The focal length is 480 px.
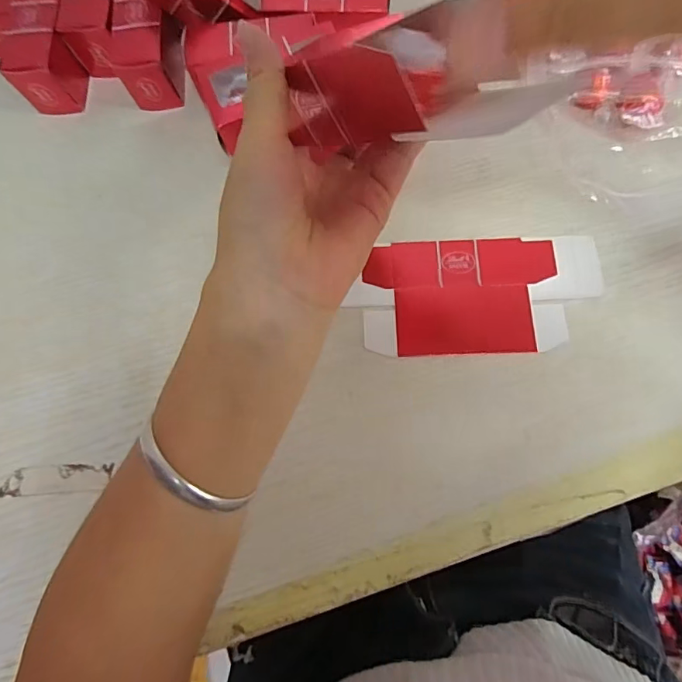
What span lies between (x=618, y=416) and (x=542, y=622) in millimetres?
166

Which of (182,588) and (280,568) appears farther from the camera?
(280,568)

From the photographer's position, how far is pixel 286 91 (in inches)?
7.18

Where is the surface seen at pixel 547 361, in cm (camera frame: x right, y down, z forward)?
(13.1, 1.1, 30.1)

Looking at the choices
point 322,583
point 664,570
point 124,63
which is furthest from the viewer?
point 664,570

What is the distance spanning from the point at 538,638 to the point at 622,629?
0.099m

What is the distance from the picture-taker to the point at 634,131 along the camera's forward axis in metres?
0.326

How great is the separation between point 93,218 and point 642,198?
384 millimetres

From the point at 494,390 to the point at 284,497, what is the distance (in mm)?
142

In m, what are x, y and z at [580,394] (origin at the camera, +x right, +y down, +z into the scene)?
(0.149, 0.032, 0.298)

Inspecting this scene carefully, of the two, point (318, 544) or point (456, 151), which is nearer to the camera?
point (318, 544)

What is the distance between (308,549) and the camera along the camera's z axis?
0.941ft

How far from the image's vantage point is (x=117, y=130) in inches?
14.25

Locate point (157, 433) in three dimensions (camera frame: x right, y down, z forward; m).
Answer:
(-0.072, 0.035, 0.195)

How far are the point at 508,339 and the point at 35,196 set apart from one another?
33.9 centimetres

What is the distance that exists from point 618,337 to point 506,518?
134 millimetres

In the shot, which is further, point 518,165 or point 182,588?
point 518,165

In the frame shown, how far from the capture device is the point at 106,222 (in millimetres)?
340

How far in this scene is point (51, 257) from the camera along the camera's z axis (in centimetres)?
31.9

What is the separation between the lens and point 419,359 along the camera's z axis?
1.009 ft

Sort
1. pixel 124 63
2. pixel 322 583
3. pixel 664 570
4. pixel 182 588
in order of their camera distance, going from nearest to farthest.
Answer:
pixel 182 588 < pixel 322 583 < pixel 124 63 < pixel 664 570

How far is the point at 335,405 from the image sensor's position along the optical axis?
0.301 m

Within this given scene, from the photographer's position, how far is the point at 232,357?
17.9 cm
